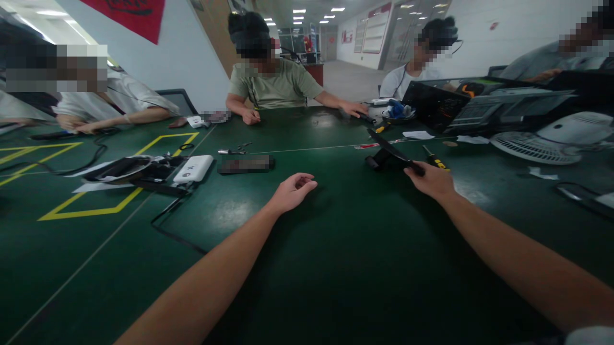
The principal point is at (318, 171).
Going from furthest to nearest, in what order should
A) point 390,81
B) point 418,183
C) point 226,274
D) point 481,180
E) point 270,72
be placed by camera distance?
point 390,81 → point 270,72 → point 481,180 → point 418,183 → point 226,274

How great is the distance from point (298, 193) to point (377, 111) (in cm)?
91.9

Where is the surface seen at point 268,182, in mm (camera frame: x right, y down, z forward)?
(-152, 44, 456)

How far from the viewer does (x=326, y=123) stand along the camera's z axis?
31.69 inches

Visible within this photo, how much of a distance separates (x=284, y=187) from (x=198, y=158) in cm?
41.1

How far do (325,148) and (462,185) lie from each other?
1.476 ft

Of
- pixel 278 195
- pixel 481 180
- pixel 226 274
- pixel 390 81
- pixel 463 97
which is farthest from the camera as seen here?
pixel 390 81

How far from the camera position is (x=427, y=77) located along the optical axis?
1.180 meters

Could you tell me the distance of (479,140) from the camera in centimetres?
61.0

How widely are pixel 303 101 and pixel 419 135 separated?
0.867 metres

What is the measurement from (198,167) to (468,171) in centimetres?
86.5

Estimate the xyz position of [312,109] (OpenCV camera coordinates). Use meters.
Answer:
(-0.039, -0.559, 1.004)

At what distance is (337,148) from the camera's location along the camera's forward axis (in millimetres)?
588

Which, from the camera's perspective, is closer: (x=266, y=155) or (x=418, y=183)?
(x=418, y=183)

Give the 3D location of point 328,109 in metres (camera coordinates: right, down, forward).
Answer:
(0.073, -0.543, 0.981)

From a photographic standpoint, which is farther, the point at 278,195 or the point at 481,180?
the point at 481,180

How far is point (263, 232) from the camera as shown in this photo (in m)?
0.286

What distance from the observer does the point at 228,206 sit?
38.7cm

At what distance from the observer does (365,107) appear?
0.809 meters

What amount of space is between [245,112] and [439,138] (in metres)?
0.914

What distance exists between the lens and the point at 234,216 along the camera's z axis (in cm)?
36.5

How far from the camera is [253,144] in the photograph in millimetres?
647

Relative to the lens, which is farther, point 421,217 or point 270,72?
point 270,72
